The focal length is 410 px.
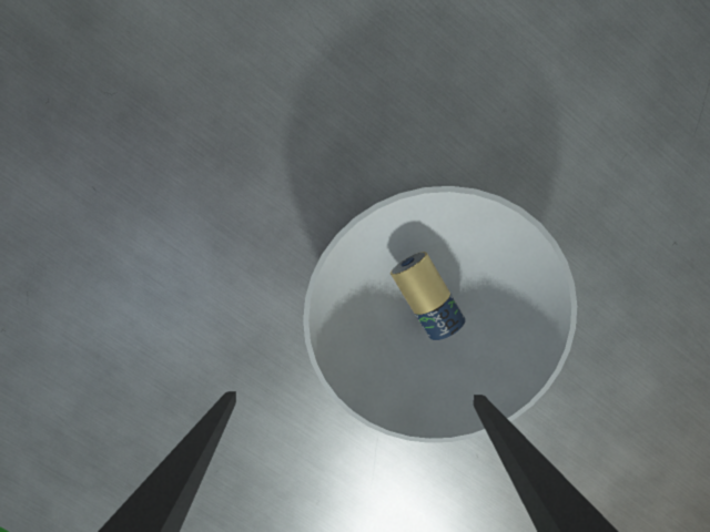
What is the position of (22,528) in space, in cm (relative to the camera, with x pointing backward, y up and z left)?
(-32.1, -20.7, 26.2)

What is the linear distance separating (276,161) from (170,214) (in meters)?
0.078

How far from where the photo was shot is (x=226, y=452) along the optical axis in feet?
0.995

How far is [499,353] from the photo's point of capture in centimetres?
26.2

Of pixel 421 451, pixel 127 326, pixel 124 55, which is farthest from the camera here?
pixel 421 451

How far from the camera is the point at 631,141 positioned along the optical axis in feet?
0.817

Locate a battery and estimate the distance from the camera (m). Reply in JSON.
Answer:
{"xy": [428, 296], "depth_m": 0.241}

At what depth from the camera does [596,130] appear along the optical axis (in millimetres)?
248

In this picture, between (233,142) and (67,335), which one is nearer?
(233,142)

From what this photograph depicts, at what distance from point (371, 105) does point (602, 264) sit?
182mm

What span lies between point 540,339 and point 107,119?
0.970 ft

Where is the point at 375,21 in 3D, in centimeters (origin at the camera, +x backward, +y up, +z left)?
(-23.5, 14.2, -1.2)

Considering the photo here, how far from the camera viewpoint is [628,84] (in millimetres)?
242

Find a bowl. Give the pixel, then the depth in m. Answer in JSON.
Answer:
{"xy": [486, 283], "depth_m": 0.265}

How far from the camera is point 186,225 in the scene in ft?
0.867

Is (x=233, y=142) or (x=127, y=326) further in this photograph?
(x=127, y=326)

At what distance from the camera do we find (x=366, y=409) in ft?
0.805

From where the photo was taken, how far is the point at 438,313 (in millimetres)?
244

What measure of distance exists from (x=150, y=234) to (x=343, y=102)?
0.150 metres
